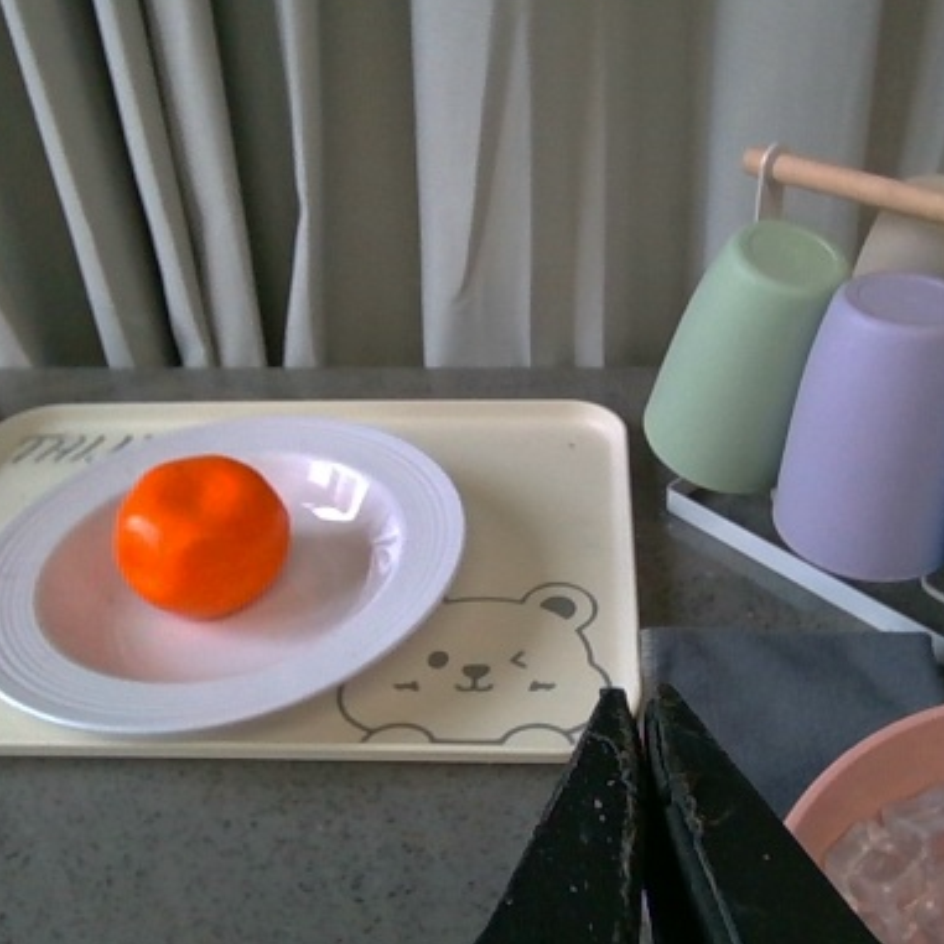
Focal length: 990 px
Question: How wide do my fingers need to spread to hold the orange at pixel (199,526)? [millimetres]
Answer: 74 millimetres

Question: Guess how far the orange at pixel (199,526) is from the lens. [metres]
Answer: 0.429 metres

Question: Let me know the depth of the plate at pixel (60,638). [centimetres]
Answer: 42.2 centimetres

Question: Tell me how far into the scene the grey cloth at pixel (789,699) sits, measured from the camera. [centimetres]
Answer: 39.2 centimetres

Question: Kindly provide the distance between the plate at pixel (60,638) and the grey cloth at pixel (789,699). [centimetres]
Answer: 30.8 centimetres

